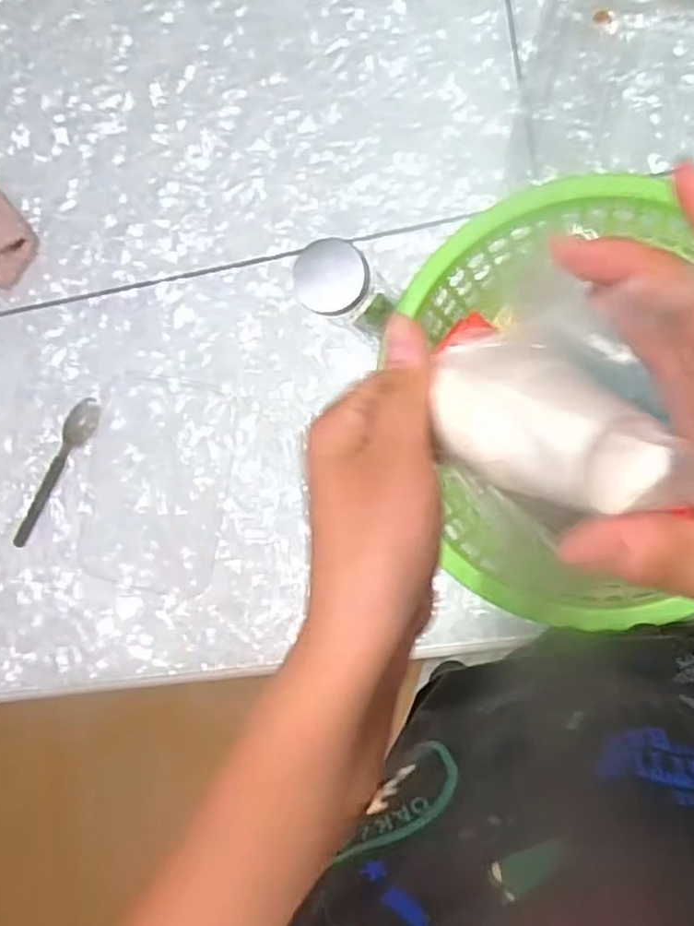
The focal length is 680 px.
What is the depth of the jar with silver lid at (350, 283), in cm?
48.9
